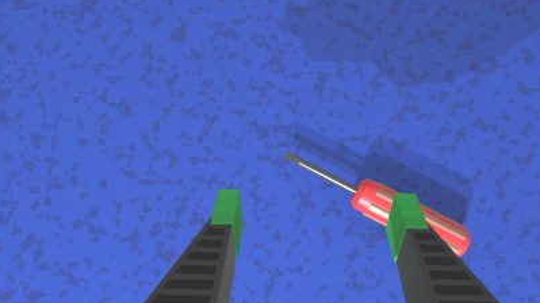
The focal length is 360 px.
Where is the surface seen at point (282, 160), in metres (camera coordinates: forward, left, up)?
(0.239, -0.009, -0.007)

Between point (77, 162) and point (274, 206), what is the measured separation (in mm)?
132

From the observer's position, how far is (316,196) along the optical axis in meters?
0.23

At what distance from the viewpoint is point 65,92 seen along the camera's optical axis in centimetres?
25.7

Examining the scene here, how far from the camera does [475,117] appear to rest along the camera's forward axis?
0.787ft

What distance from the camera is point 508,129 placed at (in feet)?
0.78

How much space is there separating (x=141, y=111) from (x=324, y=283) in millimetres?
165

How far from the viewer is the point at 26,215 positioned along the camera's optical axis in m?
0.24

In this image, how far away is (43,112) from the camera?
0.25 metres

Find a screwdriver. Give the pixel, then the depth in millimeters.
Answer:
[380, 202], 209 millimeters

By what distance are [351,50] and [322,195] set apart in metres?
0.10

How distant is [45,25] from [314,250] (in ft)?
0.79

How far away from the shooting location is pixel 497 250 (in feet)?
0.72

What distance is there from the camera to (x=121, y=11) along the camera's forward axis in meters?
0.27

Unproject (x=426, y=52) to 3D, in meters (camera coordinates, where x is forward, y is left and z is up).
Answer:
(0.252, -0.110, 0.068)
